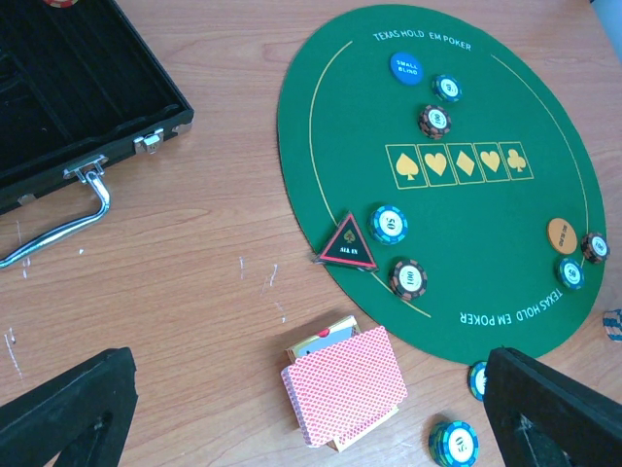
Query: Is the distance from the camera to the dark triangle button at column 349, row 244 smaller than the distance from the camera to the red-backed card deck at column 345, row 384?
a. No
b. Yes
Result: a
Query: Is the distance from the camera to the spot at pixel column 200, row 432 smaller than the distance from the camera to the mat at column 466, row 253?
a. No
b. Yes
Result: b
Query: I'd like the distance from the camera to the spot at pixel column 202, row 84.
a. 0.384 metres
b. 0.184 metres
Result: a
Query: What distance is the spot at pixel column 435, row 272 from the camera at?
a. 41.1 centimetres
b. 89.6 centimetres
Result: a
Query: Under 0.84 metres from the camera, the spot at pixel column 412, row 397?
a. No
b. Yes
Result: b
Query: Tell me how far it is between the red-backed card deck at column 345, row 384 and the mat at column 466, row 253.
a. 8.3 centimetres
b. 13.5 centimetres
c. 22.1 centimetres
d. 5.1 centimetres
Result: c
